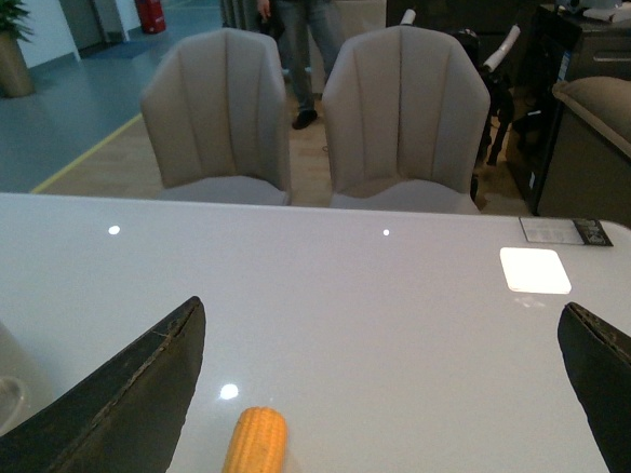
- Cam view up-or-down from the tool axis for the corn near x=260, y=434: down
- the corn near x=260, y=434 L-R distance from jaws (m): 0.083 to the left
- the corn near x=260, y=434 distance from viewpoint (m): 0.377
